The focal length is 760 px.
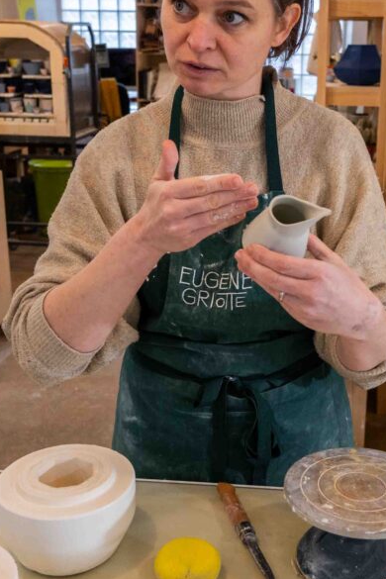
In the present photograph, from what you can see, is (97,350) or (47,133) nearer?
(97,350)

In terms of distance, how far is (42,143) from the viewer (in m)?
5.60

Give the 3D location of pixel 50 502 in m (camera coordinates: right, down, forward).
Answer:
(-0.19, 0.28, 1.04)

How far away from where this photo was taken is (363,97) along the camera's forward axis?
118 inches

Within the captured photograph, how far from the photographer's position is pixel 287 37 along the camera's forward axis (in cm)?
137

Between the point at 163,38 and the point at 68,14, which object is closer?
the point at 163,38

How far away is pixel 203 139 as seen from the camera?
1.41 metres

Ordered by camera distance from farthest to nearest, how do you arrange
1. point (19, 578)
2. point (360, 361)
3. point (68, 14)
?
point (68, 14) > point (360, 361) > point (19, 578)

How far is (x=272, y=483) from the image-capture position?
1463 mm

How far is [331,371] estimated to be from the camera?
1.50m

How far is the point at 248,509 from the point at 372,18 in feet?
8.04

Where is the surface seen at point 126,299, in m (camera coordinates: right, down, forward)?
(-0.10, 0.01, 1.16)

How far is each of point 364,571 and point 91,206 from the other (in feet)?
2.35

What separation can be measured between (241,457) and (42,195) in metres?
4.79

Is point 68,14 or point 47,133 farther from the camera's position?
point 68,14

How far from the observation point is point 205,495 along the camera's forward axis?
124cm

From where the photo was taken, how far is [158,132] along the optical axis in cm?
141

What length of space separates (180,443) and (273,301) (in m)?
0.34

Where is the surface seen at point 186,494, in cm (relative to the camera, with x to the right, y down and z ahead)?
(-1, 33, 124)

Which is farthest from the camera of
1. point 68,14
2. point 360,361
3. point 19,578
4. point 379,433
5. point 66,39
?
point 68,14

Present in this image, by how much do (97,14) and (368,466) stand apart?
36.9 ft

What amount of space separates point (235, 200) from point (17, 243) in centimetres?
525

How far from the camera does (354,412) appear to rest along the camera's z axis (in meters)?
2.54
